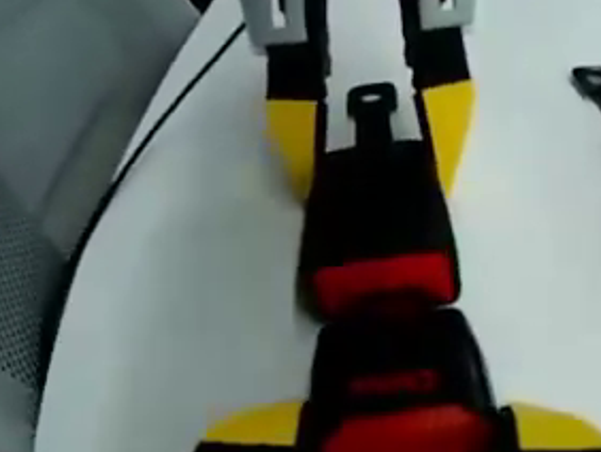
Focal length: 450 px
Is point (339, 3) nearer the camera than point (139, 227) is? Write 1 for yes and 0 for no. Answer: 0
How far off is point (154, 35) from whoever took this picture, in mm? Roughly is fine. Leave out the unit. Answer: 383
distance camera point (465, 199)
Measure in mm. Roughly is fine. Leave out the unit. Answer: 180
I'd like the distance from the camera to point (248, 77). Measure in mm. Roughly is fine. Leave out the unit. Answer: 299
What distance is there between point (250, 333) and point (339, 3), in mm? Roughly is fine. Leave out the unit. Answer: 317
What depth does the camera see point (250, 333) at, in mm? Roughly is fine. Leave out the unit. Answer: 162
